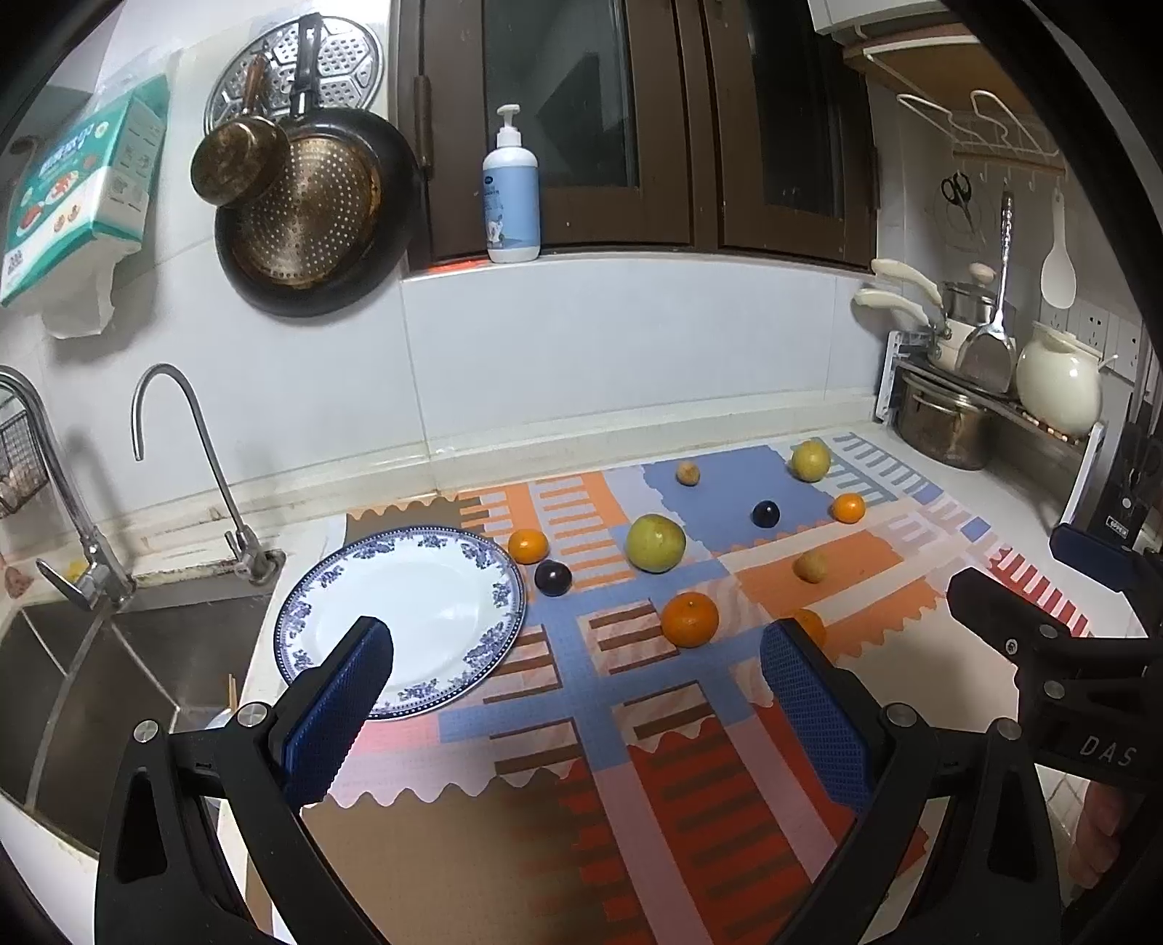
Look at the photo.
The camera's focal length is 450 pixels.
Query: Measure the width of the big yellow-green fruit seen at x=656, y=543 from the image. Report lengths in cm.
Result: Somewhere near 5.0 cm.
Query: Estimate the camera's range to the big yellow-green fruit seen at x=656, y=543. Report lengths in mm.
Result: Depth: 355 mm.
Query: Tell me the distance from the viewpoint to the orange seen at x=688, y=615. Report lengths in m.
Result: The camera is 0.294 m from the orange seen at x=688, y=615.
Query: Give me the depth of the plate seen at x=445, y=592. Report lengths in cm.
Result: Maybe 36.0 cm.
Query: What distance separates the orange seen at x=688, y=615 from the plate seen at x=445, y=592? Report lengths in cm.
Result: About 19.9 cm.
